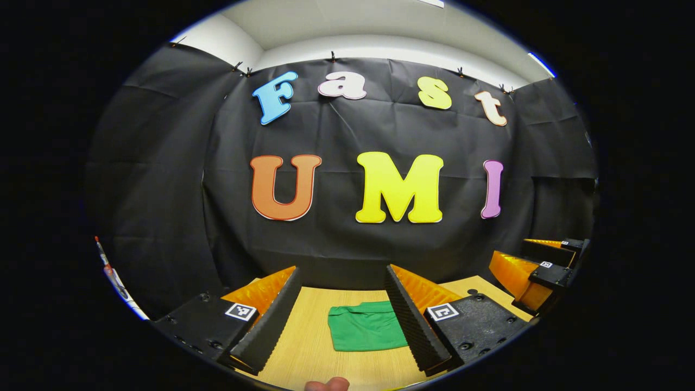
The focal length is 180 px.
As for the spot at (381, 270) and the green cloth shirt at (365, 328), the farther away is the spot at (381, 270).
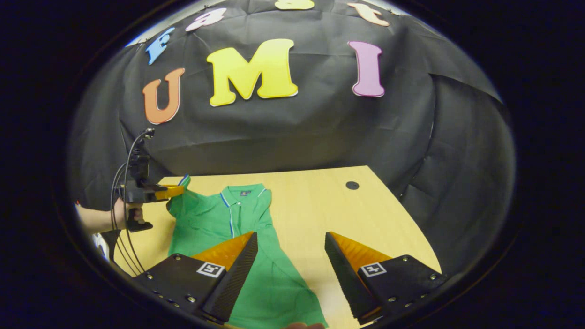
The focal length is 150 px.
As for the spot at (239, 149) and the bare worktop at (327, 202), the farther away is the spot at (239, 149).
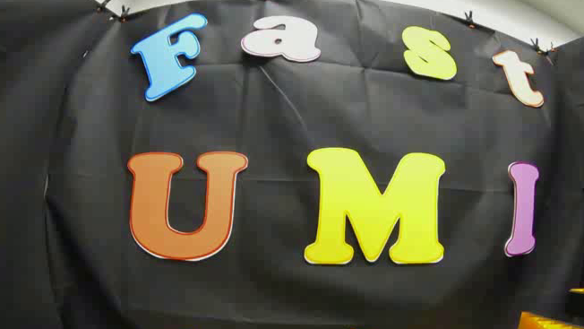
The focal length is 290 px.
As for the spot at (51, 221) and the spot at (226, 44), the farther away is the spot at (226, 44).
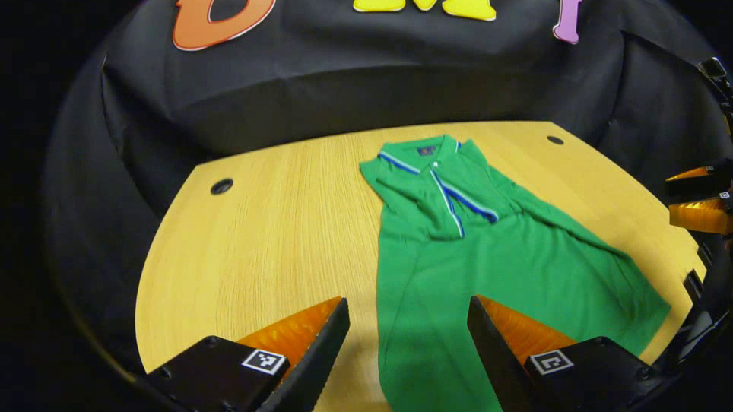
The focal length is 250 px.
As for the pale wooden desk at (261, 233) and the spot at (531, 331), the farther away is the pale wooden desk at (261, 233).
